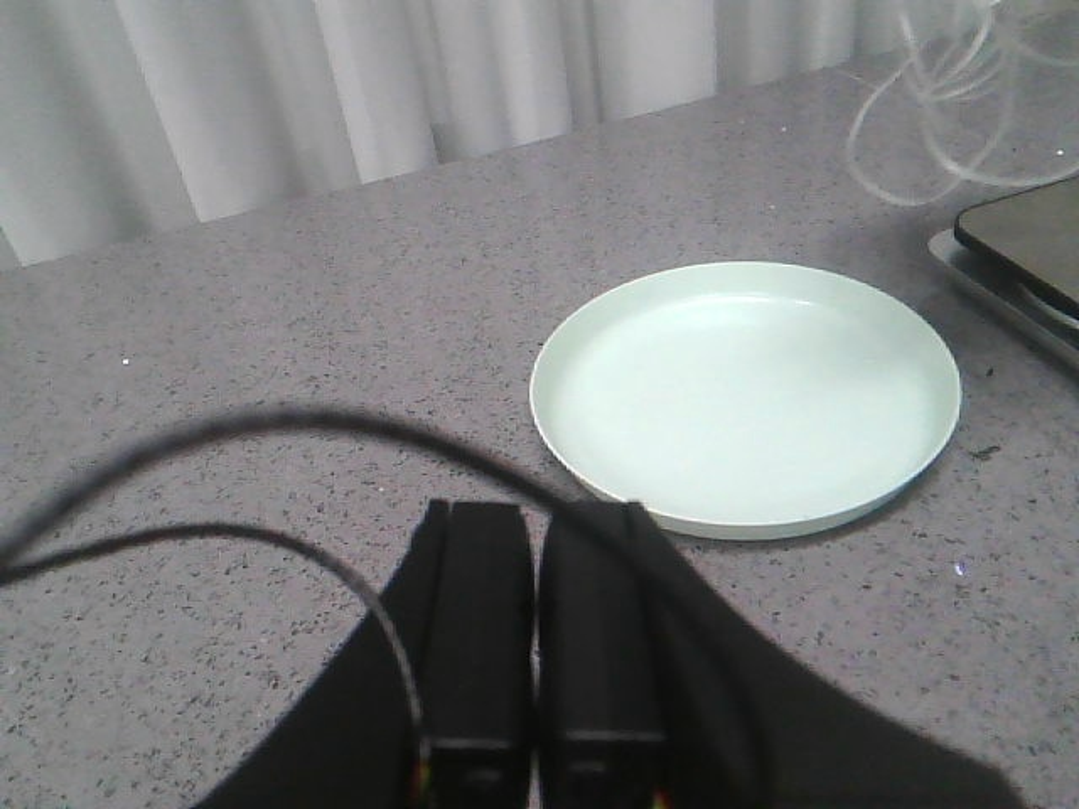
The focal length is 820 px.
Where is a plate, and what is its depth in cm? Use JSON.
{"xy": [762, 400], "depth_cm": 37.4}
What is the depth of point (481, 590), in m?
0.093
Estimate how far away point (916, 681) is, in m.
0.265
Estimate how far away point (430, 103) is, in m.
0.657
